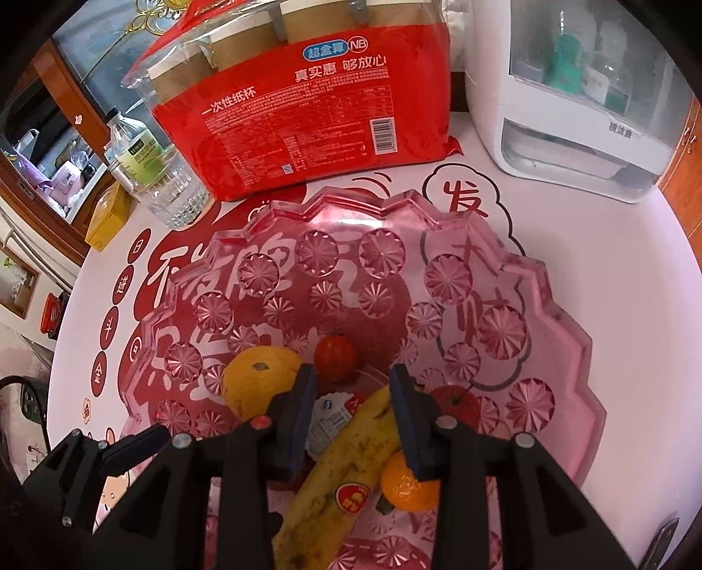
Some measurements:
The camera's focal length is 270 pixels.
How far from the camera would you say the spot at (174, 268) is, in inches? Approx. 10.5 inches
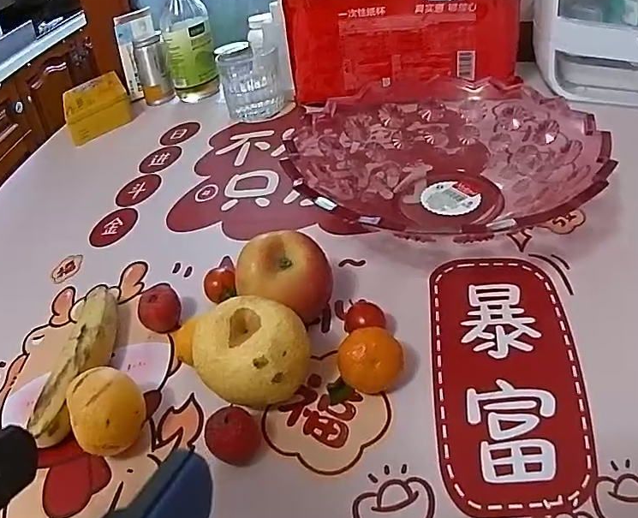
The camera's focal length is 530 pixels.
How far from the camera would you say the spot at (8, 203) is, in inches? Approx. 25.4 inches
